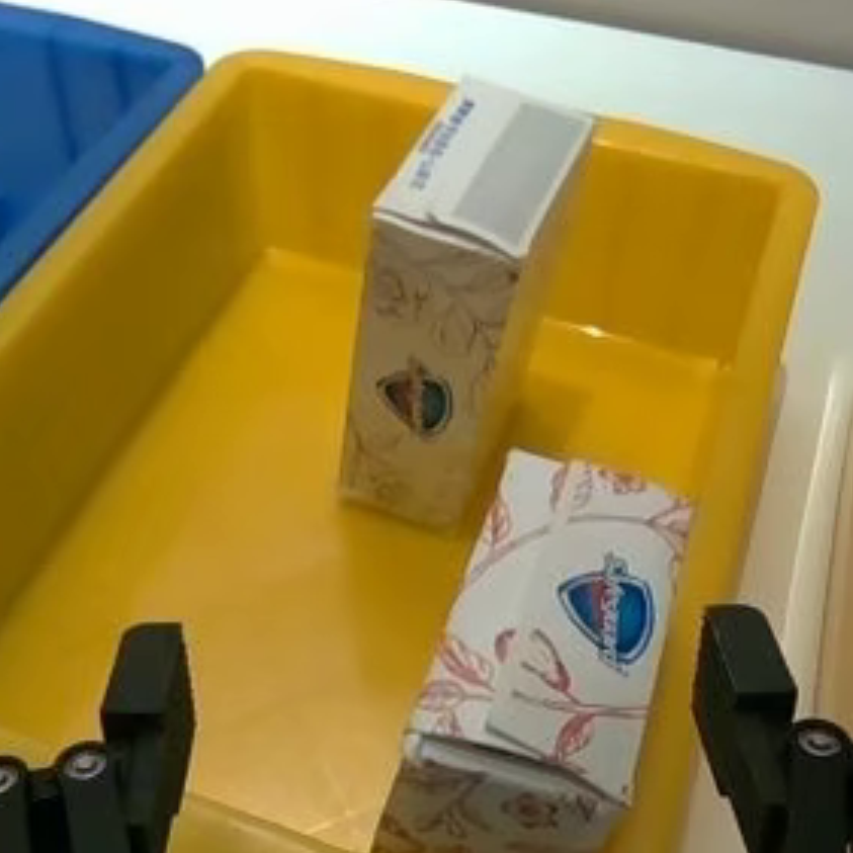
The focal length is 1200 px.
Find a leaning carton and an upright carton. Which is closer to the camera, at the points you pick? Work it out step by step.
Leaning carton: at (553, 654), depth ≈ 17.8 cm
Upright carton: at (450, 308), depth ≈ 26.6 cm
Compare the depths: 17.8 < 26.6
Closer: leaning carton
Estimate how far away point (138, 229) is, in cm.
31.9
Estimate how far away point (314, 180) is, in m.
0.374
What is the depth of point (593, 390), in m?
0.364
